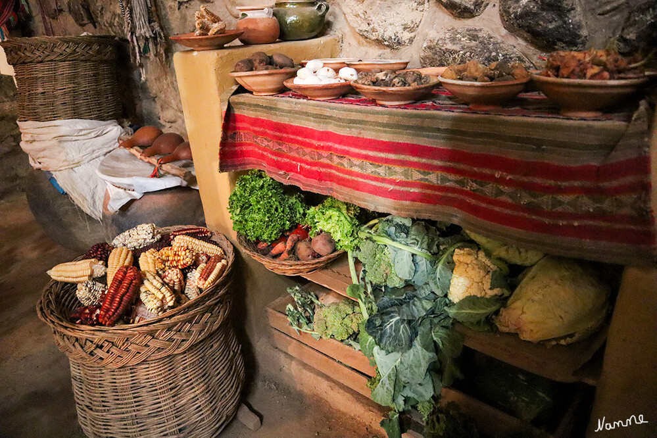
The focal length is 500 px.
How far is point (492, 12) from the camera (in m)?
1.300
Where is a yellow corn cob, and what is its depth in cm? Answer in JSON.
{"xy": [77, 271], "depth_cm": 146.5}
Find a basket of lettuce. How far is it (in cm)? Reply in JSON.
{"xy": [289, 225], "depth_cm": 152.1}
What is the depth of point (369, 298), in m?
1.354
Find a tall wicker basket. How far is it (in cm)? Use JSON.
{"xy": [153, 365], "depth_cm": 134.0}
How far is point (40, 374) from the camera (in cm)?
180.2
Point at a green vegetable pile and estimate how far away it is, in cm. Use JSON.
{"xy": [264, 207], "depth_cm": 145.7}
